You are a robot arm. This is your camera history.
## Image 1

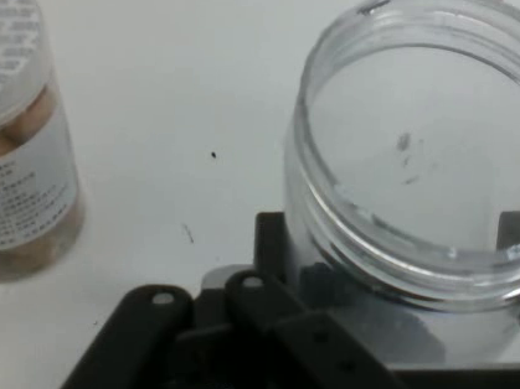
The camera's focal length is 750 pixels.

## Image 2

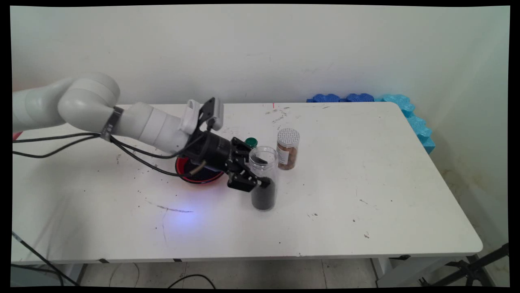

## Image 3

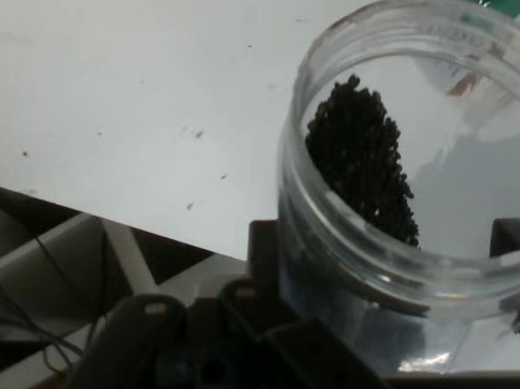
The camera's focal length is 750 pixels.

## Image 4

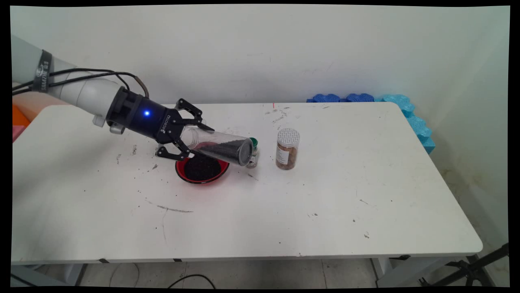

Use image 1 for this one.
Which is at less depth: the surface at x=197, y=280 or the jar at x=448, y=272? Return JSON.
{"value": "jar at x=448, y=272"}
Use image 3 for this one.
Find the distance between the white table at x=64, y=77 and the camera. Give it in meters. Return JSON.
{"value_m": 0.391}
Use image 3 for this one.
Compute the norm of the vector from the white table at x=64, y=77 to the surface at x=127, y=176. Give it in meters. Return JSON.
{"value_m": 0.149}
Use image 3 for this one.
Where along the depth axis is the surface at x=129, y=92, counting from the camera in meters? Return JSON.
{"value_m": 0.432}
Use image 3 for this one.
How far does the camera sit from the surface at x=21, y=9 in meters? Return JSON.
{"value_m": 0.331}
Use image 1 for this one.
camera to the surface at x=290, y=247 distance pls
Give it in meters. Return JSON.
{"value_m": 0.169}
